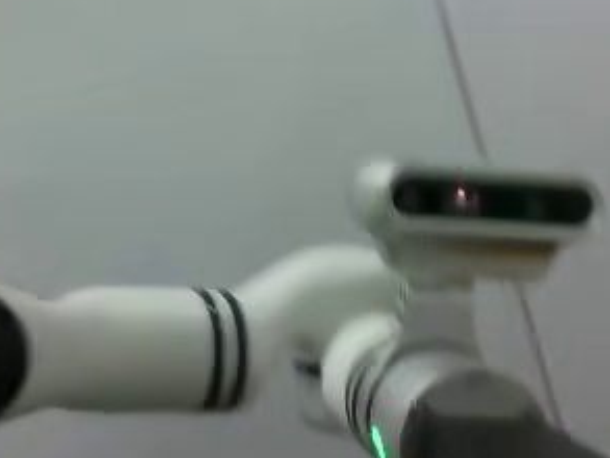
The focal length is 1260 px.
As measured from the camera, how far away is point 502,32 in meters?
0.84

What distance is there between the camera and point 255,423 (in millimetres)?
844

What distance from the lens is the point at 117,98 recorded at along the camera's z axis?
820 mm

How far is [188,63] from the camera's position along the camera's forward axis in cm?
81.9

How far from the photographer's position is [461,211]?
1.730 ft

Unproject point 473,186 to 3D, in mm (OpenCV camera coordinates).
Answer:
(70, -18, 527)

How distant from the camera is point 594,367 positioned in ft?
2.83

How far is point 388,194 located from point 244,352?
12.1 cm

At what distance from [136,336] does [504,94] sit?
37.2cm

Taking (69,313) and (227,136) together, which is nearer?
(69,313)

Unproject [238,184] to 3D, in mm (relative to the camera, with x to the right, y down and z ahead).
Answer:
(-44, -30, 840)

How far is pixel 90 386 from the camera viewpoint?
1.849 ft

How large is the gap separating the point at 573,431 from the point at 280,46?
32.2 cm

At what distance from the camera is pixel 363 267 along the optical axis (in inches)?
24.25

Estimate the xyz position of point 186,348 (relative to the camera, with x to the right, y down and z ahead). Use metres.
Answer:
(-0.054, 0.055, 0.579)

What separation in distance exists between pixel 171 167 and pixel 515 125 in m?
0.23

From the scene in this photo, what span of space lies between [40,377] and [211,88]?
1.036 ft

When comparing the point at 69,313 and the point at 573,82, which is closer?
the point at 69,313

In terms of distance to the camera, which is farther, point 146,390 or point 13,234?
point 13,234

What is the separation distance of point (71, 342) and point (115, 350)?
0.81 inches

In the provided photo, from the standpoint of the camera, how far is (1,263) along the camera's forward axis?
0.82 meters
